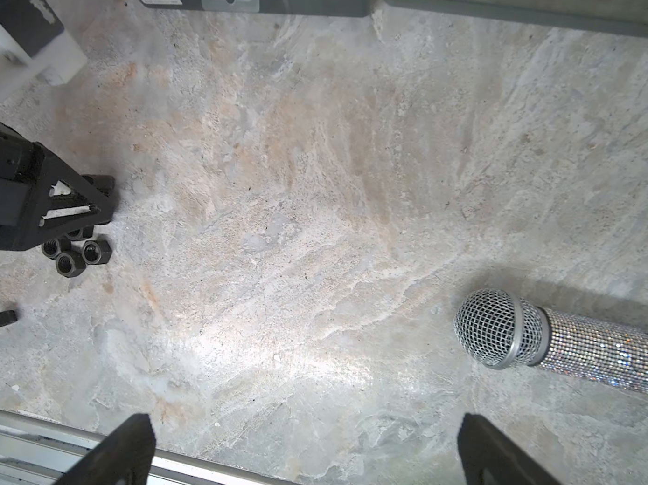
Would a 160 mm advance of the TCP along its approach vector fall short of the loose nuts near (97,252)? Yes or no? Yes
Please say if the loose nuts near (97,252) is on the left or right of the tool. Left
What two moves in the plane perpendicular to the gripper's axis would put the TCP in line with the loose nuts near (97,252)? Left: 189 mm; down: 43 mm
